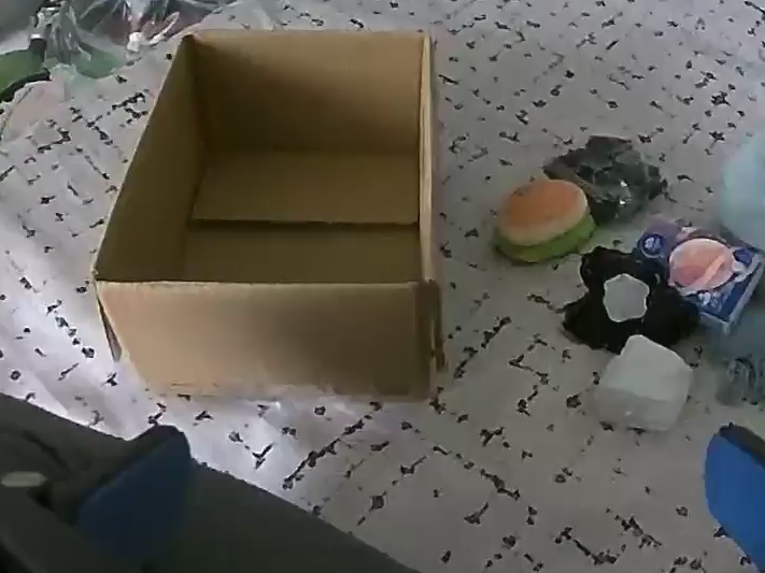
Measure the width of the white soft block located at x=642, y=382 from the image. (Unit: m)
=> 0.046 meters
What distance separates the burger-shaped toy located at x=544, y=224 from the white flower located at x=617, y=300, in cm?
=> 6.4 centimeters
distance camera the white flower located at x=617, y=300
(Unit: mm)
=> 417 millimeters
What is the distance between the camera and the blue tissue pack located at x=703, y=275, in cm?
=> 42.1 centimeters
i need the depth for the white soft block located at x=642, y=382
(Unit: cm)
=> 38.4 centimeters
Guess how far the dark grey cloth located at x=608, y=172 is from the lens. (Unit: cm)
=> 47.4 centimeters
